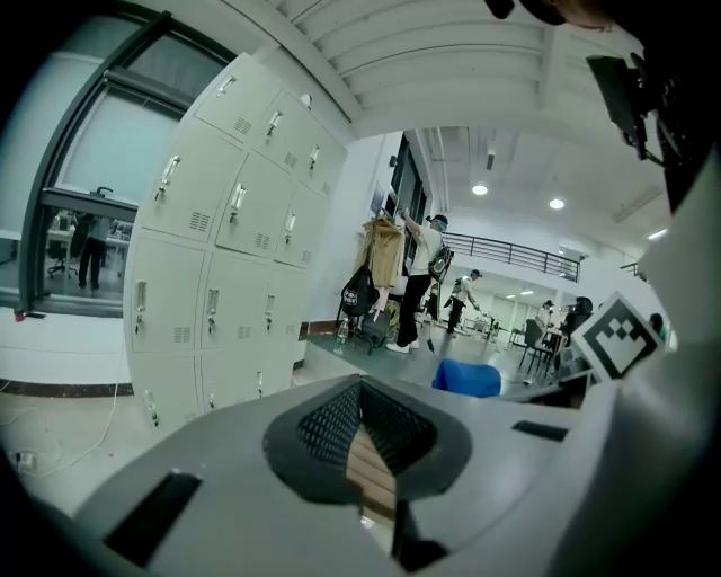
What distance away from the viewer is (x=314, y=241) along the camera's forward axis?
3.341ft

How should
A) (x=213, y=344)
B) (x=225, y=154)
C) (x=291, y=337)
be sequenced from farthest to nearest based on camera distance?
(x=291, y=337)
(x=213, y=344)
(x=225, y=154)

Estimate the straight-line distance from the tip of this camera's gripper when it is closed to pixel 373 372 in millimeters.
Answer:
1384

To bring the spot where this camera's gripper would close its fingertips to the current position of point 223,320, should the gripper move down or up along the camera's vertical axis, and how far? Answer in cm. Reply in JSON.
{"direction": "down", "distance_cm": 8.0}

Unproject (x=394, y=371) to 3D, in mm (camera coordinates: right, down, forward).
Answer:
(320, 740, 1465)

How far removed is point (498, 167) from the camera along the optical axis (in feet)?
11.671

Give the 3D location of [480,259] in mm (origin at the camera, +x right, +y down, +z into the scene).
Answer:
(4705, -1229, 5793)

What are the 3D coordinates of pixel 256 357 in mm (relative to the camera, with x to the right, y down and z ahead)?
(-573, 369, 820)

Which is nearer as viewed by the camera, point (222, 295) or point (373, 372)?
point (222, 295)

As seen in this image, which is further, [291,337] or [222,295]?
[291,337]

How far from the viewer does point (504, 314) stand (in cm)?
517.4

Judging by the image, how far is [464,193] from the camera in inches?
215.37

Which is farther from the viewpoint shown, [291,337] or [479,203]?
[479,203]

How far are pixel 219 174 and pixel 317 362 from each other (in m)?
1.580

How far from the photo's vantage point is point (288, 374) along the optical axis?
3.451 feet

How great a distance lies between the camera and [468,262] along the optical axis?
6.019 m

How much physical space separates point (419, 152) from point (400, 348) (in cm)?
513.6

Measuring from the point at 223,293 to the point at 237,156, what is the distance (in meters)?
0.596

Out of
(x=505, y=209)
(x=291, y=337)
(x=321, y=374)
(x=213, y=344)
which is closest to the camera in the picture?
(x=213, y=344)

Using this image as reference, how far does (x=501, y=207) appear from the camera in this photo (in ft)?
17.094

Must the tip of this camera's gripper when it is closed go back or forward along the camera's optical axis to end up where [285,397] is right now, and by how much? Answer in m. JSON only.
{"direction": "back", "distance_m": 0.035}

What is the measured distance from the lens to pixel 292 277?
3.073 feet

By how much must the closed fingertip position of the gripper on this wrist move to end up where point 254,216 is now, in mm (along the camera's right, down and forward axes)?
(-488, -390, 553)

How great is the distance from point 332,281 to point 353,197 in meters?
1.064

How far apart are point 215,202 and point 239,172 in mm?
165

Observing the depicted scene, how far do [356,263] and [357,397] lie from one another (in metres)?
2.056

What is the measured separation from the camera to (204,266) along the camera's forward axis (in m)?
0.535
